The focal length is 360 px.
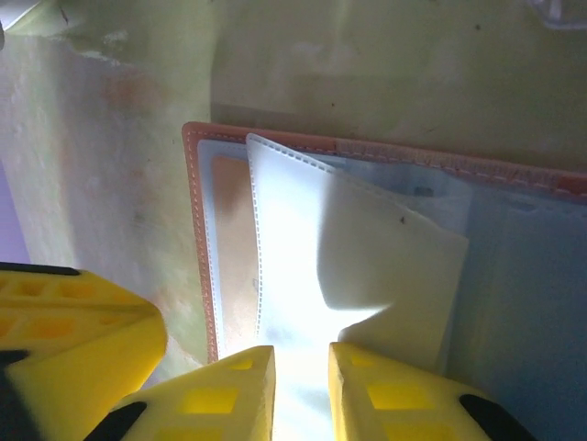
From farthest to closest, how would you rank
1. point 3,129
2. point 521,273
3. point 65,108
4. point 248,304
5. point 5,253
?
point 5,253, point 3,129, point 65,108, point 248,304, point 521,273

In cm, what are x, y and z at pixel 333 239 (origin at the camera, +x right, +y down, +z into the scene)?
(0.9, 0.5, 8.9)

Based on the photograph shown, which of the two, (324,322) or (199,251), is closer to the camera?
(324,322)

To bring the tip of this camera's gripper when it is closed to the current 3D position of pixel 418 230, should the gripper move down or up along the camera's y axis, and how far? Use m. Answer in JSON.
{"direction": "up", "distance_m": 0.035}

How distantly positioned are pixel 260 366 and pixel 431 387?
0.035 meters

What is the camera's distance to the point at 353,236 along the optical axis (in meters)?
0.085

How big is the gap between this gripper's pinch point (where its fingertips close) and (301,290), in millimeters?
19

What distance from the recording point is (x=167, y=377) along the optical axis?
21.1 cm

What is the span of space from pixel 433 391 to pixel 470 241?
0.095ft

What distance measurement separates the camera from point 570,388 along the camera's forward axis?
6.3 centimetres

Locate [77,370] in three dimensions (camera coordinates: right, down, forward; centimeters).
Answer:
(-5.5, 3.7, 8.8)

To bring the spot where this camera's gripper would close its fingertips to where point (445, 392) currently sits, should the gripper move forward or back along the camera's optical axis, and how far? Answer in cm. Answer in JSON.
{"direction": "back", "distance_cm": 2.8}

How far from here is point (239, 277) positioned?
125 millimetres

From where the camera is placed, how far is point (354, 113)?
0.264 ft

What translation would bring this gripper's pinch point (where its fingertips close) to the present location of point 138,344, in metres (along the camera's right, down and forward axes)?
(-0.048, -0.001, 0.011)

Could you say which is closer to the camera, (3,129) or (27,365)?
(27,365)

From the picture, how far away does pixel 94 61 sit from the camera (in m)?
0.167

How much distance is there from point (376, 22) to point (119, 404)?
0.088 m

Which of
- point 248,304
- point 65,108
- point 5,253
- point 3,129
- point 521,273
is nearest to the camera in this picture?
point 521,273

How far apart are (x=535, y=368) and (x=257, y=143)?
81 mm

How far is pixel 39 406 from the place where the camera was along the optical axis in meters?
0.082

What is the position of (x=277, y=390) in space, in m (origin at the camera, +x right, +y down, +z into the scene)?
(-0.007, 0.059, 0.124)

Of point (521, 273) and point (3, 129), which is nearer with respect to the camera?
point (521, 273)

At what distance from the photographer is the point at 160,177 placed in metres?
0.152

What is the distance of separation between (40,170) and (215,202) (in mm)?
251

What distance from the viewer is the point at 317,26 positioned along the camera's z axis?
0.081 meters

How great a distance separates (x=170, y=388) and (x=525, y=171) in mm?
76
